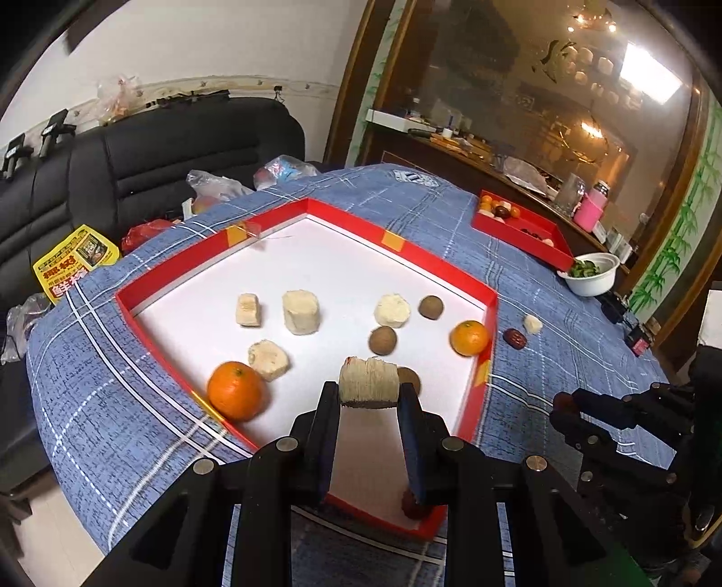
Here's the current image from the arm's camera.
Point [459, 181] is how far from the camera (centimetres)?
86.6cm
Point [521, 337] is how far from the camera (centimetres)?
26.8cm
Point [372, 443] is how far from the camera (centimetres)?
16.2cm
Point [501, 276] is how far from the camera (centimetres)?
37.1cm
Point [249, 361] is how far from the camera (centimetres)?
16.7cm
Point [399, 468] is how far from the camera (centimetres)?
15.4cm
